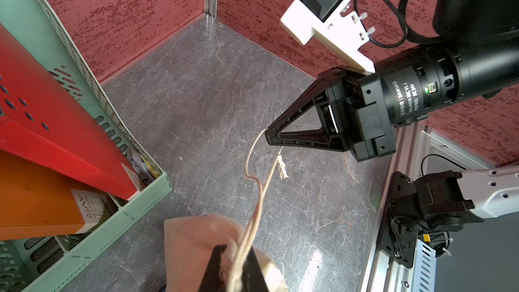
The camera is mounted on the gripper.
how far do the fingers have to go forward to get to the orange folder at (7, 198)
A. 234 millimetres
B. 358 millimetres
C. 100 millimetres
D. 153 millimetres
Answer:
C
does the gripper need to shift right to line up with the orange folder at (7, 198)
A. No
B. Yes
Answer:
A
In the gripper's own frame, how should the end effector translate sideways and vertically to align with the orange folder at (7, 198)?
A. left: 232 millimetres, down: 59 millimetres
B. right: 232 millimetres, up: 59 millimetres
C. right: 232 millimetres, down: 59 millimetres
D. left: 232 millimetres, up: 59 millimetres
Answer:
A
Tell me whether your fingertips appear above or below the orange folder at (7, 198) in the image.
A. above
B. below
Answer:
B
